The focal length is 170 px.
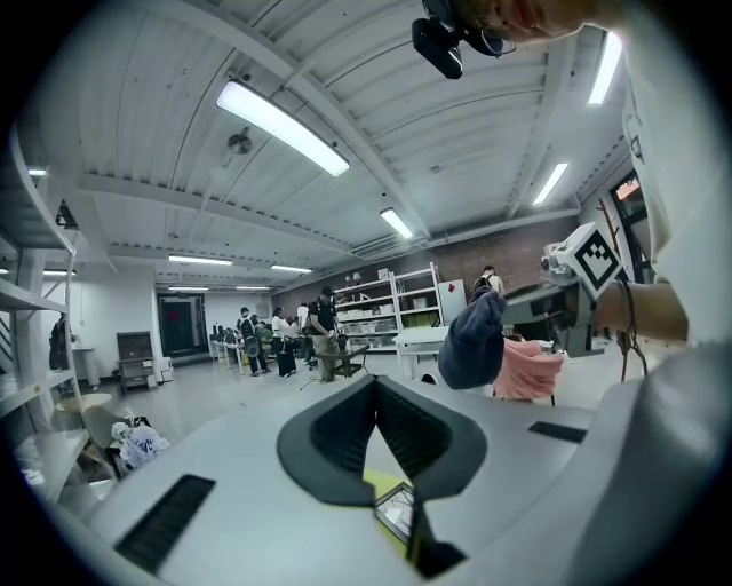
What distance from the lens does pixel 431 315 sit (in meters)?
3.805

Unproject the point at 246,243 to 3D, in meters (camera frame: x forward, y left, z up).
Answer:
(3.052, 2.539, 1.012)

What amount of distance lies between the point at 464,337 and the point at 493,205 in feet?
13.596

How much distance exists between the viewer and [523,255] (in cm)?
318.2

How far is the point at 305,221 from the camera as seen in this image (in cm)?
283.8

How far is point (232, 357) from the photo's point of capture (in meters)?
4.297

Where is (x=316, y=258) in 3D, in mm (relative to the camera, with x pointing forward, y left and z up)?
(4691, 1499, 962)

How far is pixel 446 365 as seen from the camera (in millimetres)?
230

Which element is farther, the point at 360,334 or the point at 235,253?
the point at 360,334

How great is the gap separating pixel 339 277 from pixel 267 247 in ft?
7.242

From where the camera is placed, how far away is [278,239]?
10.674 ft

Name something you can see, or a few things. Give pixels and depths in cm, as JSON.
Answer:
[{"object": "cloth", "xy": [471, 342], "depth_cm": 19.5}]

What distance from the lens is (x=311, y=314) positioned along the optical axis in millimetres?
2643

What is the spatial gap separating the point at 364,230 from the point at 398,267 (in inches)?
59.90

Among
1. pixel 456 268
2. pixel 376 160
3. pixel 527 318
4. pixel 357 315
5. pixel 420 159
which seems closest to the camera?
pixel 527 318

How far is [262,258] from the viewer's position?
400.0 cm

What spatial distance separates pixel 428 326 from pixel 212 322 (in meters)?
6.239

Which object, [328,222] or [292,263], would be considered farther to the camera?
[292,263]
